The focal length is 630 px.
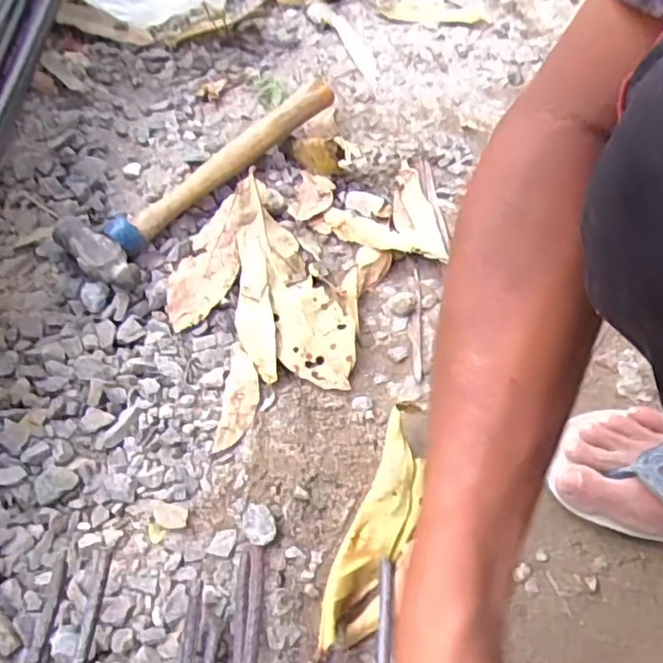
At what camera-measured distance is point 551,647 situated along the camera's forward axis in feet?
1.420

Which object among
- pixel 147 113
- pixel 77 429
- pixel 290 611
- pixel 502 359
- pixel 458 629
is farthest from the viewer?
pixel 147 113

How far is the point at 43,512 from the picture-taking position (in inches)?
18.08

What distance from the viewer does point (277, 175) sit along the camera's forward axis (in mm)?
701

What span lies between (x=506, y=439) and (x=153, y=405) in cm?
34.6

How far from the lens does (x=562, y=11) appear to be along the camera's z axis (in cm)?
103.9

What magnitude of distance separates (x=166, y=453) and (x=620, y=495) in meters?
0.346

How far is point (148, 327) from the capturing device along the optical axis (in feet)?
1.902

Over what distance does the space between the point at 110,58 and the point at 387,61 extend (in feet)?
1.203

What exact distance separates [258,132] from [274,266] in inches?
6.48

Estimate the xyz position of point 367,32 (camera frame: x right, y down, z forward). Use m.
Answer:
(0.052, -0.436, 0.916)

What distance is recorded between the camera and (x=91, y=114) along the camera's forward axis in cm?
70.9

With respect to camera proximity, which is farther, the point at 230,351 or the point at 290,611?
the point at 230,351

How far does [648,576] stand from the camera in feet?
1.516

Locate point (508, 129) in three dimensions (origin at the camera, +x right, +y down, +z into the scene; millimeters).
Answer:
(81, -92, 288)

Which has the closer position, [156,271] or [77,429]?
[77,429]

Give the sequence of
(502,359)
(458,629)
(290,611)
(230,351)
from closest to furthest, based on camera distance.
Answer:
(458,629), (502,359), (290,611), (230,351)

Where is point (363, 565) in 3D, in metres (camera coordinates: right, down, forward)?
(0.022, 0.164, 0.441)

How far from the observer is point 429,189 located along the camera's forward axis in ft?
2.358

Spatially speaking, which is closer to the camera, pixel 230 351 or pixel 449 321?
pixel 449 321

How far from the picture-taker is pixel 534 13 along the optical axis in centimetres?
100.9

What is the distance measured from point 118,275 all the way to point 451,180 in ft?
1.304

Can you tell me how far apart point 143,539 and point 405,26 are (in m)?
0.814
